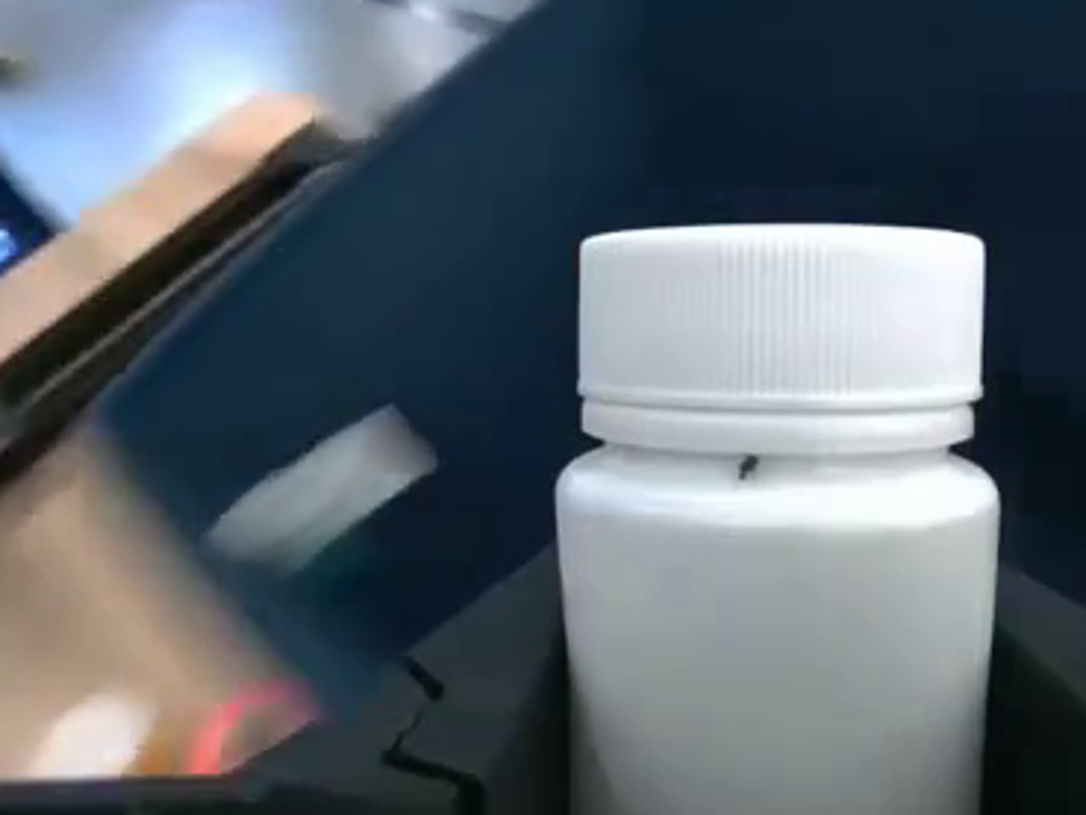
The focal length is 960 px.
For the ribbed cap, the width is 1.4 cm.
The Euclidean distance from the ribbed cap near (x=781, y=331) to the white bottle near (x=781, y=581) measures 1.9 cm.
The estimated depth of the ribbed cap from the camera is 7.1 cm.
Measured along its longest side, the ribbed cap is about 3.4 cm.
